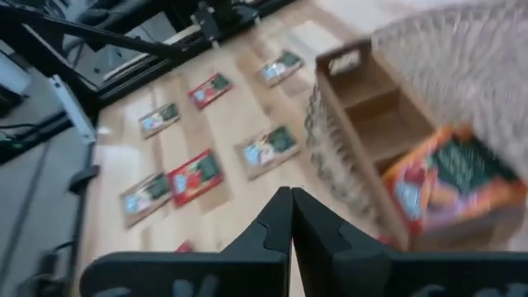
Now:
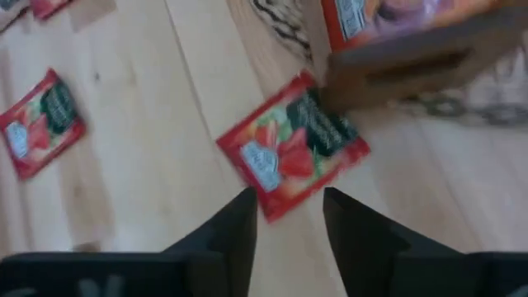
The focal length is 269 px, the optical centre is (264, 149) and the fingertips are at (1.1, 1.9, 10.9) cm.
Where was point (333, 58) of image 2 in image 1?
[413, 239]
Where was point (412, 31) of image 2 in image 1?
[454, 222]
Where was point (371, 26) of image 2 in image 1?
[425, 214]
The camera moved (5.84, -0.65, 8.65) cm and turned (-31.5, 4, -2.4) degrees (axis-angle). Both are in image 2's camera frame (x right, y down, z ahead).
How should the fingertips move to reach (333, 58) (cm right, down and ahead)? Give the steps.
In image 1: (413, 239)
Lens distortion: small
Without the rotation = (413, 239) rotated by (31.5, -4, 2.4) degrees = (384, 92)
Disparity in x = 384 - 333 = 51 px
Pixels from centre = 384 - 264 = 120 px
Depth = (focal length * move right - pixels from centre * move ahead) / disparity = (269 * 5.84 - 120 * 8.65) / 51 = (1570.96 - 1038) / 51 = 532.96 / 51 = 10.5 cm
Right of the camera = (x - centre x) * depth / focal length = (333 - 264) * 10.5 / 269 = 2.7 cm
Down from the camera = (y - centre y) * depth / focal length = (58 - 149) * 10.5 / 269 = -3.6 cm
Offset = (right, down, depth) - fingertips = (2.7, -3.6, 10.5) - (1.1, 1.9, 10.9) = (1.6, -5.5, -0.4) cm
Between the fingers? no
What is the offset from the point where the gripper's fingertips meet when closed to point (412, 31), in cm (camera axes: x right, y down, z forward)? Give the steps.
In image 1: (454, 222)
Lens distortion: small
Without the rotation = (454, 222) rotated by (31.5, -4, 2.4) degrees = (427, 78)
Disparity in y = 78 - 31 = 47 px
Pixels from centre = 78 - 149 = -71 px
Depth = (focal length * move down - pixels from centre * move ahead) / disparity = (269 * (-0.65) - (-71) * 8.65) / 47 = (-174.85 - (-614.15)) / 47 = 439.3 / 47 = 9.3 cm
Right of the camera = (x - centre x) * depth / focal length = (412 - 264) * 9.3 / 269 = 5.1 cm
Down from the camera = (y - centre y) * depth / focal length = (31 - 149) * 9.3 / 269 = -4.1 cm
Offset = (right, down, depth) - fingertips = (5.1, -4.1, 9.3) - (1.1, 1.9, 10.9) = (4.0, -6.0, -1.6) cm
Between the fingers? no
